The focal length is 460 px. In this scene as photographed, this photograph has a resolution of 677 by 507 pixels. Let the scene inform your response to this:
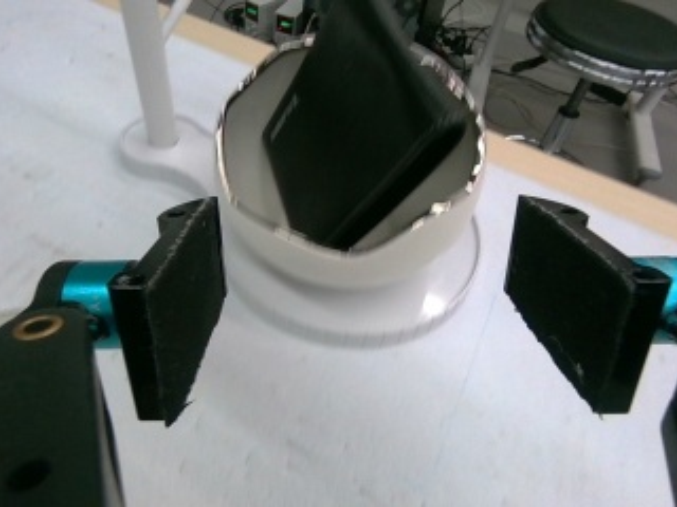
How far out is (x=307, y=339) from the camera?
9.64 inches

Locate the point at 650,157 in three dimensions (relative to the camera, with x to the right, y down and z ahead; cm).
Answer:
(97.2, -30.0, 144.4)

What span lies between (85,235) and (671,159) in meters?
1.87

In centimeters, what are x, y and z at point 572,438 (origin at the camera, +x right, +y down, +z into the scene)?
(11.7, 9.3, 23.1)

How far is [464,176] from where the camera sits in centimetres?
21.0

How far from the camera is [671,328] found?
82mm

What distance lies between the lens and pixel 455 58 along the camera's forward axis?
6.060 ft

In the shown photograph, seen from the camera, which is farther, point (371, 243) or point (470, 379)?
point (470, 379)

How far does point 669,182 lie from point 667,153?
0.601 ft

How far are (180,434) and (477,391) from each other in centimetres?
14.8

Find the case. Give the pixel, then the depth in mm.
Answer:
(358, 136), 198 mm

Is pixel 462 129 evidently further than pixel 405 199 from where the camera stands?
No

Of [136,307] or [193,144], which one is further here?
[193,144]

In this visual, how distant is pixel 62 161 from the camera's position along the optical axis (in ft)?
1.01

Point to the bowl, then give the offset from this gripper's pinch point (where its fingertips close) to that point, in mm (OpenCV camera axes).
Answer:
[358, 263], offset (2, -2, 89)

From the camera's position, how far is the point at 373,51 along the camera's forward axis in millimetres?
192

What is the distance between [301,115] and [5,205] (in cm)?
19.5

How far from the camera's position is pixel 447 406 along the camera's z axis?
0.765ft

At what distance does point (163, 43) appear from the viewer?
26.6cm
